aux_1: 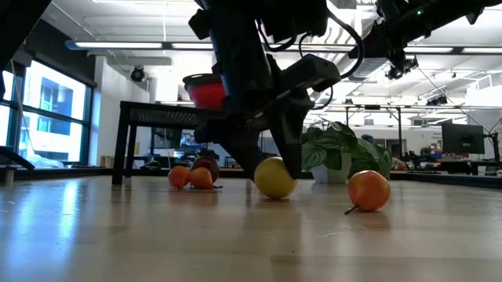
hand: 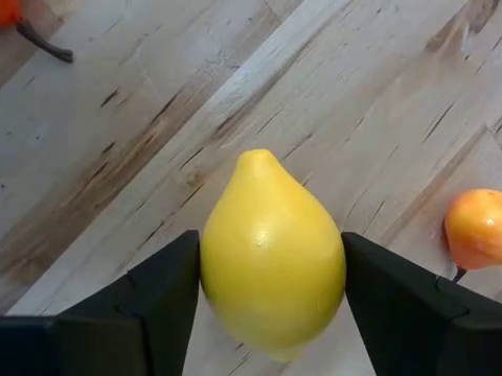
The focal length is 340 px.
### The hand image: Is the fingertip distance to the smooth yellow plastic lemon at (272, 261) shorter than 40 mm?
yes

